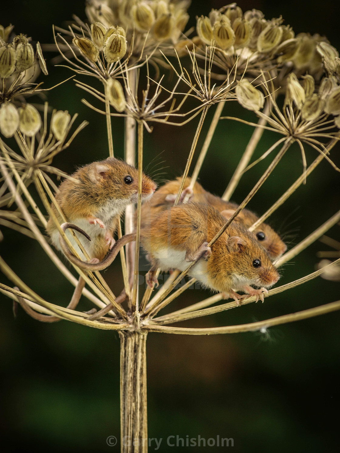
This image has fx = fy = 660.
the brown harvest mouse at (220,204) z-depth: 0.29 m.
the ribbed seed pod at (294,92) depth value: 0.21 m.
distance from camera to the mouse with white belly at (216,259): 0.24 m.
the point at (134,359) distance from viewpoint: 0.23 m.
sensor-to-point at (184,213) distance: 0.23 m.
